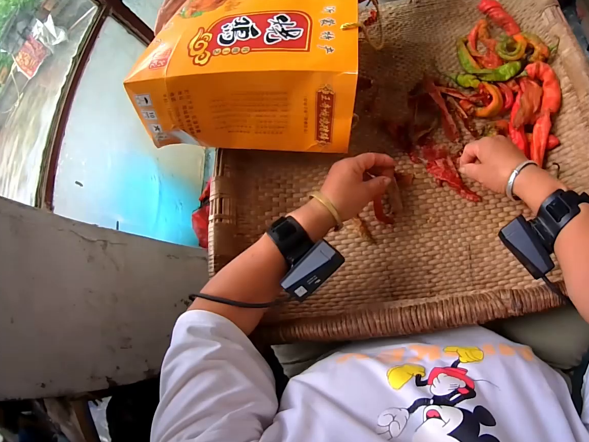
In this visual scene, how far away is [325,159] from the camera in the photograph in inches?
20.29

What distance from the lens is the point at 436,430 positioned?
177 millimetres

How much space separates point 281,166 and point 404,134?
20.8cm

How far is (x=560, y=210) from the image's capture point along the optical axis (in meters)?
0.222

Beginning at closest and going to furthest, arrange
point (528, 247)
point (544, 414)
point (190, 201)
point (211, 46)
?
point (544, 414) → point (528, 247) → point (211, 46) → point (190, 201)

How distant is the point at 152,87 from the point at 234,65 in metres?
0.115

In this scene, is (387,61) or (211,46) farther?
(387,61)

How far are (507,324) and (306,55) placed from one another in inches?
16.28

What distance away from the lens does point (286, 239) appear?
35.0 cm

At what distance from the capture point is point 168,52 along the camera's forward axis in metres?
0.337

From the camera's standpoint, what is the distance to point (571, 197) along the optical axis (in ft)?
0.720

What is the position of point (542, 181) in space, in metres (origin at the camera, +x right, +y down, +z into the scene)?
(0.247, -0.036, 0.242)

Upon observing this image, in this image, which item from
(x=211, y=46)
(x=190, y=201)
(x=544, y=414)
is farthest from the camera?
(x=190, y=201)

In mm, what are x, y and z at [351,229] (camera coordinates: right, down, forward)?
(85, 13, 463)

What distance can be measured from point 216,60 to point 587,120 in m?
0.489

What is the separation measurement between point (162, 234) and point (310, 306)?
1.894ft

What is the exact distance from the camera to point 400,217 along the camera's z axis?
16.90 inches

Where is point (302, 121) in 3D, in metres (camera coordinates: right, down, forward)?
(0.008, -0.125, 0.384)

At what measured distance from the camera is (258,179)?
1.644 ft

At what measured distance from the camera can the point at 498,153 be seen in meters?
0.286

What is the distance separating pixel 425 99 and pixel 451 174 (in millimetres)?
133

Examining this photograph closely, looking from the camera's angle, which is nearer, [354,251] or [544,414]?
[544,414]

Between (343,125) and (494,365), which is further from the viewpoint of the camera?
(343,125)
